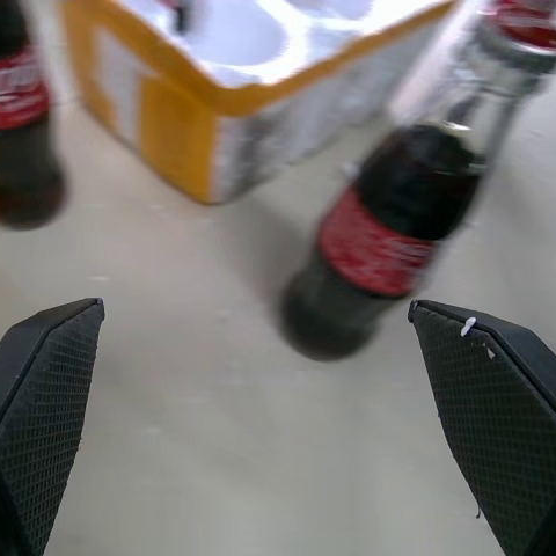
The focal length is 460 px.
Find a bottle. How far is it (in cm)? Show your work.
Position in the image: (409, 197)
Edges: (373, 152), (465, 212)
Size in pixels = √((465 − 373)² + (212 − 152)²) = 110 px
Actual size ≈ 4.2 cm
Depth = focal length × actual size / size in pixels = 460 × 4.2 / 110 = 17.6 cm
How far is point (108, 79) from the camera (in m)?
0.278
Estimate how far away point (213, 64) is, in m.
0.220
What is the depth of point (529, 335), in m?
0.075
